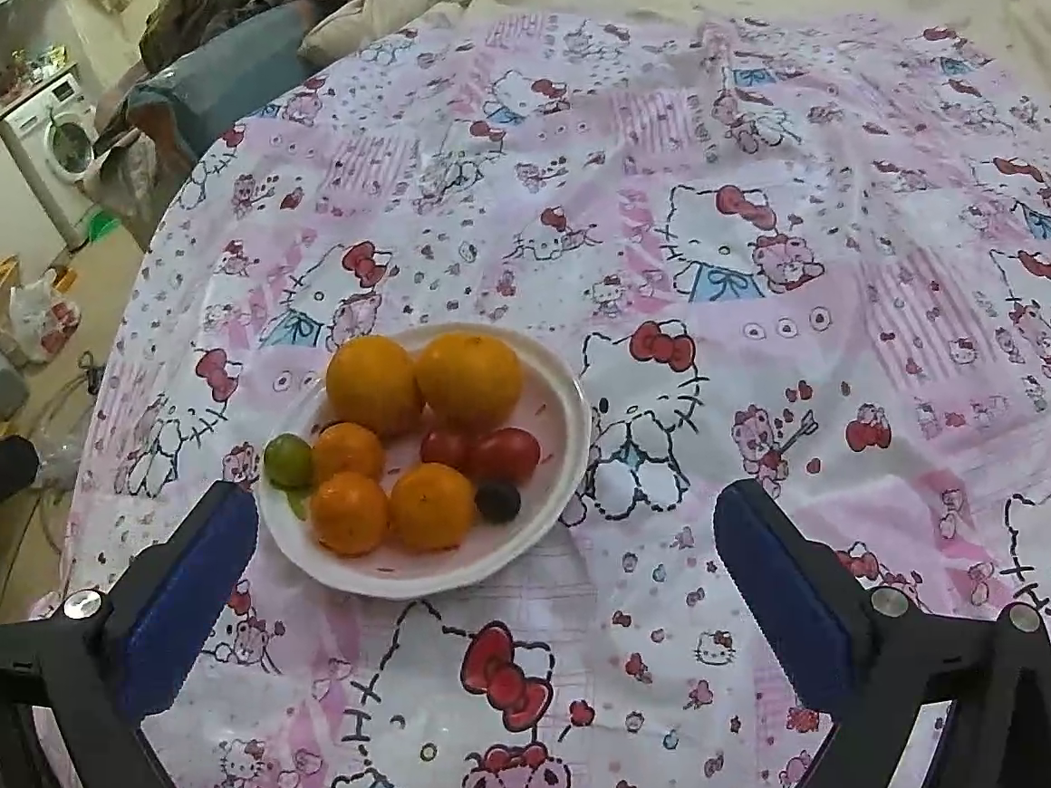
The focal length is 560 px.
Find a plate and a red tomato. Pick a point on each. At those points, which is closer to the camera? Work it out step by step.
Plate: at (550, 409), depth ≈ 32.7 cm
Red tomato: at (509, 454), depth ≈ 29.5 cm
Comparison: 29.5 < 32.7
Closer to the camera: red tomato
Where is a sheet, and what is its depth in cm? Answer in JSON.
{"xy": [836, 262], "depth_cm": 32.0}
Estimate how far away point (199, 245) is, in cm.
53.7
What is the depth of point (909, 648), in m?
0.050
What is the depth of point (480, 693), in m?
0.217
